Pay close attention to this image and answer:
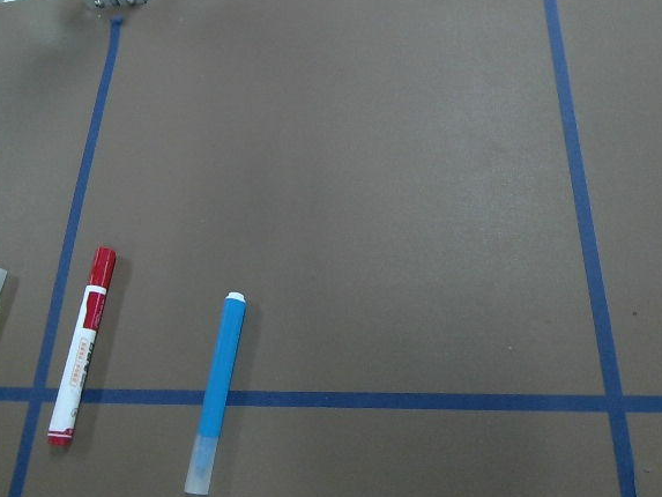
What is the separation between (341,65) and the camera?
0.463m

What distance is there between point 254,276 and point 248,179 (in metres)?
0.084

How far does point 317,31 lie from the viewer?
48.1 centimetres

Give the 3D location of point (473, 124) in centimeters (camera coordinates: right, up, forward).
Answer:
(11.2, 9.9, 42.4)

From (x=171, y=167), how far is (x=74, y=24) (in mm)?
214

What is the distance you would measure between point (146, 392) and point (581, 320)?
0.304m

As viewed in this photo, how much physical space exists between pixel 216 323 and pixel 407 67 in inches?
10.37

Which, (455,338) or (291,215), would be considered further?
(291,215)

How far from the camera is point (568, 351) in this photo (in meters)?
0.352

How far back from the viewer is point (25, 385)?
39.3 cm

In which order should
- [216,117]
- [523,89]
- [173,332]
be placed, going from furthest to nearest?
[216,117] → [523,89] → [173,332]

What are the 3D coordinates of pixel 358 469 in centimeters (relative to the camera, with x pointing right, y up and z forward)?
(1.8, -14.1, 34.3)

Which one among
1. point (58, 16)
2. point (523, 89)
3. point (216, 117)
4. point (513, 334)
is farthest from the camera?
point (58, 16)

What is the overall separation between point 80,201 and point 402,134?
0.276 metres

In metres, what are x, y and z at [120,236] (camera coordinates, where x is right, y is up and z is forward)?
(-0.171, 0.010, 0.429)

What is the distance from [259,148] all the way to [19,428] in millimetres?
278

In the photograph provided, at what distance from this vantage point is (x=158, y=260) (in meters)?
0.417

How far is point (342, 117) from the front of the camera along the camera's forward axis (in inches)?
17.43

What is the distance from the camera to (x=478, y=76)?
17.31 inches

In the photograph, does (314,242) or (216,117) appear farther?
(216,117)

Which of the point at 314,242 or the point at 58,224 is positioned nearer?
the point at 314,242

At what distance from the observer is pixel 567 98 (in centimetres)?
42.1

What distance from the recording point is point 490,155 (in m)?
0.412
